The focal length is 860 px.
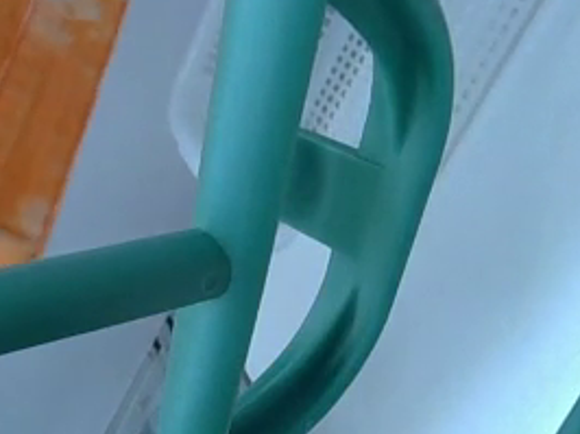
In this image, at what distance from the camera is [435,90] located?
0.359 feet

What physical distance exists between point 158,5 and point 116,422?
0.42 metres

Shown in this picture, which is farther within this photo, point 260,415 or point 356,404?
point 356,404

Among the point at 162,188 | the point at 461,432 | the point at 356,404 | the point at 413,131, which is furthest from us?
the point at 162,188

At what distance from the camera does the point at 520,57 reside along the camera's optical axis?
1.816 feet

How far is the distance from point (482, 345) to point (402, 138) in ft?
1.37

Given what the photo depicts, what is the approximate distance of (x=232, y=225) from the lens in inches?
3.50

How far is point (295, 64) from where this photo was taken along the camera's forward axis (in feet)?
0.28

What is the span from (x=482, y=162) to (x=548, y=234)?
0.250 ft

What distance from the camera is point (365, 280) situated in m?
0.12

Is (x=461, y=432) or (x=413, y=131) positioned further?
(x=461, y=432)

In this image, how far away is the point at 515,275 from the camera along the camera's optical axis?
505mm

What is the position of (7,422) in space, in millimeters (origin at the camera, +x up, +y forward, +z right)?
(-205, 822, -285)

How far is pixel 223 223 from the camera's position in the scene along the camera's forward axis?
8.9 centimetres

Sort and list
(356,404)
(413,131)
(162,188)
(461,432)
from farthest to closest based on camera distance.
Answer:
(162,188) > (356,404) > (461,432) > (413,131)

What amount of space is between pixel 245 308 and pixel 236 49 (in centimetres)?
2.7

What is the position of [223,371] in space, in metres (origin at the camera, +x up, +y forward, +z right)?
(-0.017, 0.094, -0.007)

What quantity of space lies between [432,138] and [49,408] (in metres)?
0.80

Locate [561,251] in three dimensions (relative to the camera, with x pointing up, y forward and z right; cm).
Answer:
(-2.1, 48.3, 14.7)

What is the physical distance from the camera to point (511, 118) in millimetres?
543

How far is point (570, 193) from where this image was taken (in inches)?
19.35

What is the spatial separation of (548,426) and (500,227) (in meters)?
0.12
